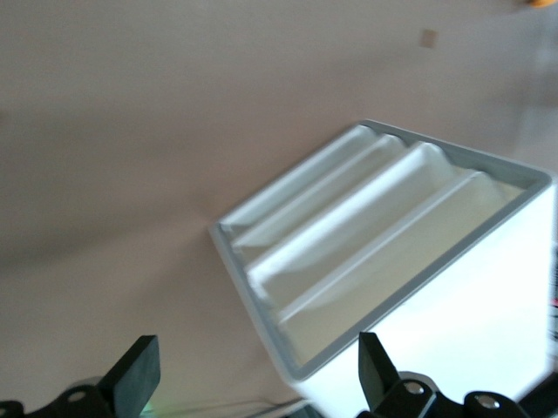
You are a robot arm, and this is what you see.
Operator: How far is pixel (x=511, y=107) away from pixel (x=136, y=257)?
[a] 163.6 cm
[b] 46.6 cm
[c] 107.7 cm
[d] 70.9 cm
Robot: [d]
Operator: How far is pixel (x=523, y=89) away from pixel (x=30, y=104)?
[a] 191.1 cm
[b] 77.7 cm
[c] 299.7 cm
[d] 121.9 cm
Robot: [b]
Operator: How far is pixel (x=89, y=25) away from pixel (x=222, y=97)?
[a] 15.3 cm
[b] 7.5 cm
Robot: [a]
Operator: How far does the camera sit from pixel (x=89, y=25)?
[a] 33.7 cm
[b] 54.3 cm
Robot: [a]
Operator: Guess how far pixel (x=511, y=107) is from the lens.
[a] 92.8 cm
[b] 29.8 cm
[c] 63.6 cm
[d] 43.5 cm
Robot: [c]
Operator: Estimate the camera's range to pixel (x=523, y=89).
[a] 63.0 cm
[b] 29.2 cm
[c] 135.6 cm
[d] 292.2 cm
Robot: [a]
